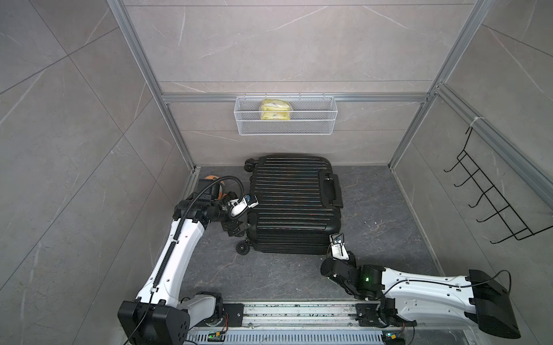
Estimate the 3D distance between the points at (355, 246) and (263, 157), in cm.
57.1
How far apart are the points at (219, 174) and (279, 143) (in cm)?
38.5
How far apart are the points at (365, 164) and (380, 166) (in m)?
0.086
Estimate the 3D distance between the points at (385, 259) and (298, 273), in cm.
37.6
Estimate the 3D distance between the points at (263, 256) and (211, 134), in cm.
68.0
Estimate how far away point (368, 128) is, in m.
1.075
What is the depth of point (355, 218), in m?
1.014
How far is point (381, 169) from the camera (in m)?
1.235
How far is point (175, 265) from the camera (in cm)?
42.9
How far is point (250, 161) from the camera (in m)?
0.991
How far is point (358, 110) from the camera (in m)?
0.984
